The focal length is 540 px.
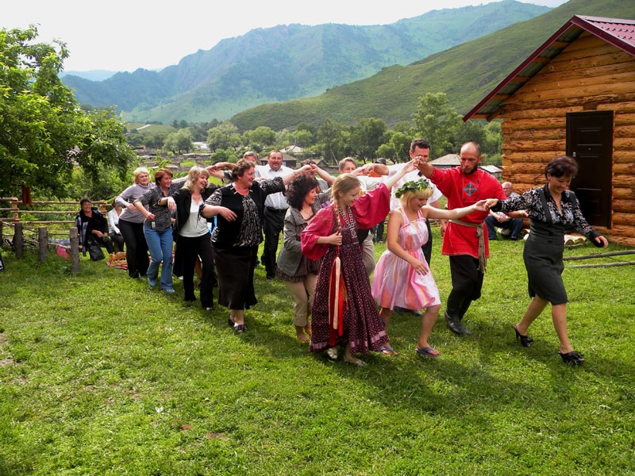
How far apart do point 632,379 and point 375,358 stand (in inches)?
92.6

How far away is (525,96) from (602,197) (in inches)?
119

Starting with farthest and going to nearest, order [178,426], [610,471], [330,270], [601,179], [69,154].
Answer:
[69,154] > [601,179] > [330,270] > [178,426] > [610,471]

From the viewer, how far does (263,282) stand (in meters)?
9.35

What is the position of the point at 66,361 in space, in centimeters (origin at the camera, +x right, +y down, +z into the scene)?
(-266, 131, 573)

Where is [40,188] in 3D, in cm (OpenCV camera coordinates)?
(-756, -135, 1473)

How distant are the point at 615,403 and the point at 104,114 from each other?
14.1 m

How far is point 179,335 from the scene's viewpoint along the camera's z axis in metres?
6.49

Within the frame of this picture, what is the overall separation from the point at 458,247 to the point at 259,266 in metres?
5.29

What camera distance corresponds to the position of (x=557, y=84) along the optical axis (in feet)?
40.2

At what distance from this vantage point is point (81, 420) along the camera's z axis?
442cm

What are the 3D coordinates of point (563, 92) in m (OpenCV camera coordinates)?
(5.53, -3.28, 12.16)

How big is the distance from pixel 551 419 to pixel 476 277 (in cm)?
213

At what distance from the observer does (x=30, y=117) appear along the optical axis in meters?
11.8

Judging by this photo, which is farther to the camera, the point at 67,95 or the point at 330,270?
the point at 67,95

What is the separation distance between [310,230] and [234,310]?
2.09m

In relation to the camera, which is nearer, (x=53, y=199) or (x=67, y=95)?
(x=67, y=95)

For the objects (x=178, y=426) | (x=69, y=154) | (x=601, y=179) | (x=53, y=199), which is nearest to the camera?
(x=178, y=426)

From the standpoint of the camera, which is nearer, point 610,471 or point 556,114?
point 610,471

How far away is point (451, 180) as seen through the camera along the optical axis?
20.6 feet

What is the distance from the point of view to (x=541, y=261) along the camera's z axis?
5.40m

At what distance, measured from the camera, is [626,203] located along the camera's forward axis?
37.2 feet

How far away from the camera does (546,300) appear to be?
17.9 feet
